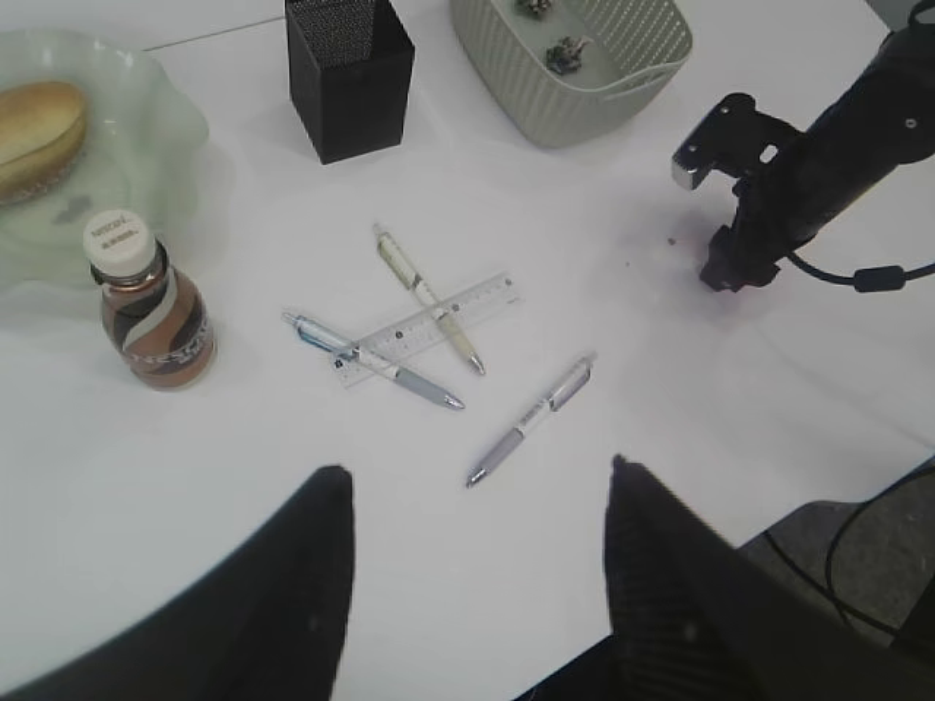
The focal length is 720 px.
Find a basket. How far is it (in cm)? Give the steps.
Pixel: (640, 37)
Opposite edges: (479, 73), (674, 73)
Size in pixels = 674 − 479 = 195 px
Physical size ≈ 16.7 cm
Distance from the camera = focal length × physical size / size in pixels = 720 × 16.7 / 195 = 61.7 cm
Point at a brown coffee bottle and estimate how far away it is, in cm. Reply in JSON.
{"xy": [157, 324], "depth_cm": 41.2}
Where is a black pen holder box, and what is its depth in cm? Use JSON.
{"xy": [368, 72], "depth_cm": 51.4}
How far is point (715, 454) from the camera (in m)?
0.556
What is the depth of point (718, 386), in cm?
57.9
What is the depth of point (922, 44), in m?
0.371
